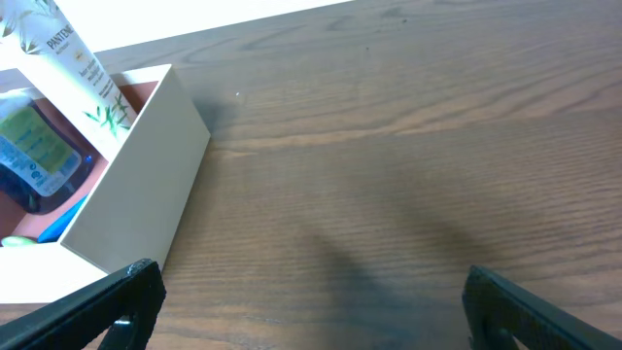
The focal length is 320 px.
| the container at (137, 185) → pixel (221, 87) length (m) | 0.234 |
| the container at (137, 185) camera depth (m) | 0.235 |
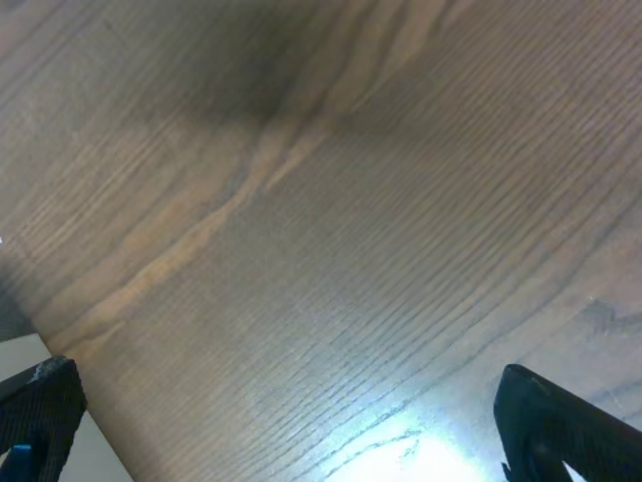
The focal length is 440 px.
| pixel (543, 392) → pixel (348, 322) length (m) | 0.205 |
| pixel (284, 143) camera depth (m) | 0.291 |
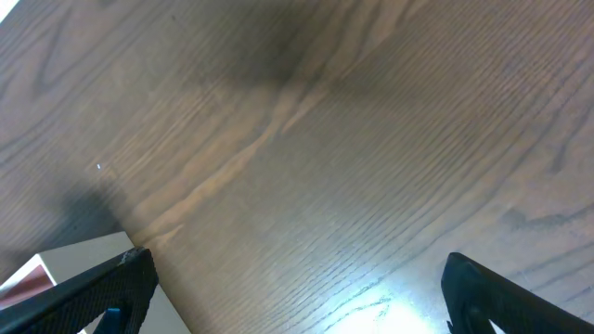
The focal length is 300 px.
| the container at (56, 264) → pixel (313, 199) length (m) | 0.222 |
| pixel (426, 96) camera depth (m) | 0.267 |
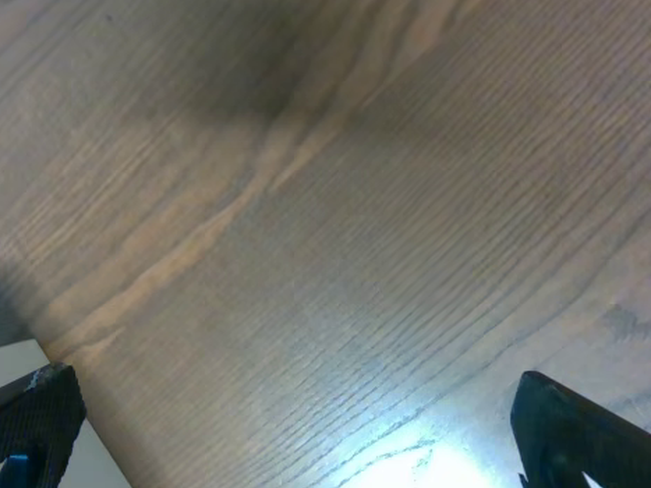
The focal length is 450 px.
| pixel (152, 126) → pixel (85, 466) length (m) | 0.229 |
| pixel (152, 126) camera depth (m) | 0.304 |
